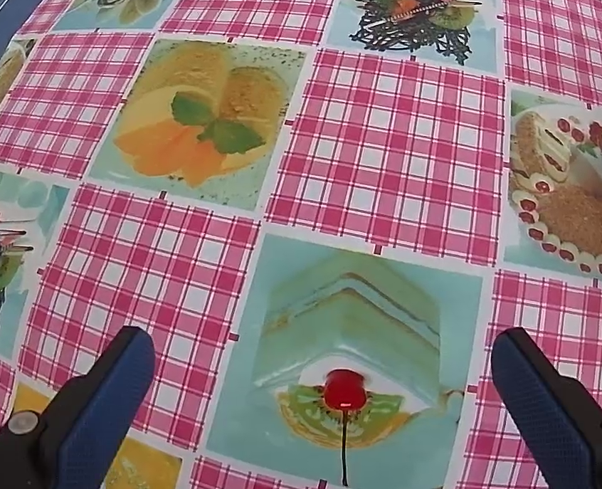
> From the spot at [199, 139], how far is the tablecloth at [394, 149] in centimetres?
Approx. 11.5 cm
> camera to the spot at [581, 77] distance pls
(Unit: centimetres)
Approx. 23.9 cm
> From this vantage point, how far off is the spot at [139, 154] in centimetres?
Approx. 25.2 cm
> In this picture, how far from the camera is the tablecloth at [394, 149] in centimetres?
Approx. 23.6 cm
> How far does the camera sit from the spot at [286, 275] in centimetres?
Approx. 21.8 cm
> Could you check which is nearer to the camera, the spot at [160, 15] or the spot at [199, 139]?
The spot at [199, 139]
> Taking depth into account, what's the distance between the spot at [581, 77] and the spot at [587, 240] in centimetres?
Approx. 12.2 cm
